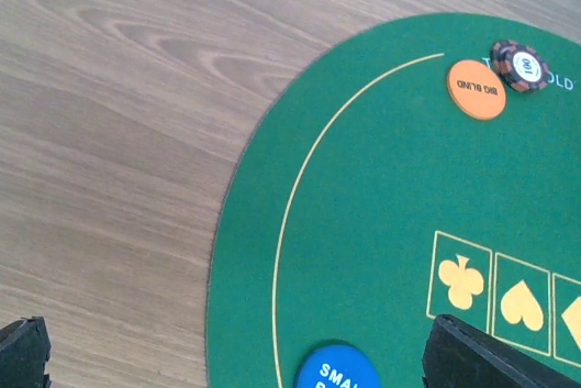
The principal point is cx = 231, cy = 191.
Tell me the x, y and z of the blue chip as seen from the camera, in centimeters, with x forward, y left, z up.
[22.5, -5.7, -10.3]

To reach the orange disc, what x, y, z offset in centimeters should be added to the fingertip position? Axes are the camera's: x forward, y left, z up.
[22.3, -18.2, 11.1]

